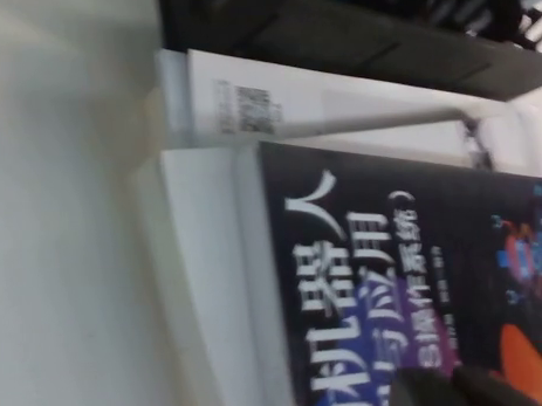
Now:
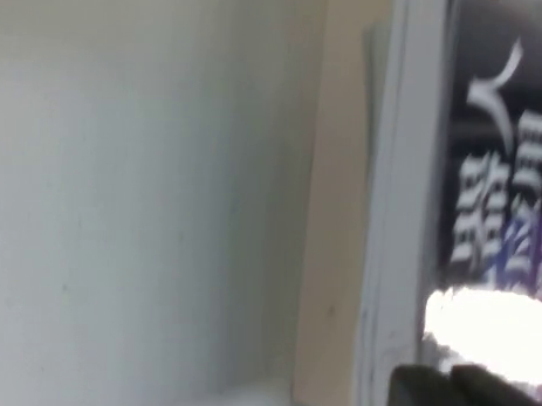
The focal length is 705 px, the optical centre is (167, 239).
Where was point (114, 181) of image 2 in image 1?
out of view
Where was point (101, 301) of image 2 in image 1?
out of view
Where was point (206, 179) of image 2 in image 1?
[61, 327]
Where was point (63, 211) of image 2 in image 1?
out of view
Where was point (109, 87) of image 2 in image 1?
out of view
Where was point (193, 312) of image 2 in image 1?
out of view
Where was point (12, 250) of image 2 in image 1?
out of view
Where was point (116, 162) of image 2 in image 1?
out of view
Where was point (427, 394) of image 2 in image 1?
on the gripper
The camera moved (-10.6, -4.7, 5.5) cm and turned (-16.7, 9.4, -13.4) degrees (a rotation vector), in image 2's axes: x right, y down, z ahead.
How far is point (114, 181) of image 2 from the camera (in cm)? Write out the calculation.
Match in image 1: out of view, so can't triangulate
Estimated depth ≈ 21.0 cm
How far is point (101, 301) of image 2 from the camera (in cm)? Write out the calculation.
Match in image 1: out of view, so can't triangulate
Estimated depth ≈ 20.8 cm
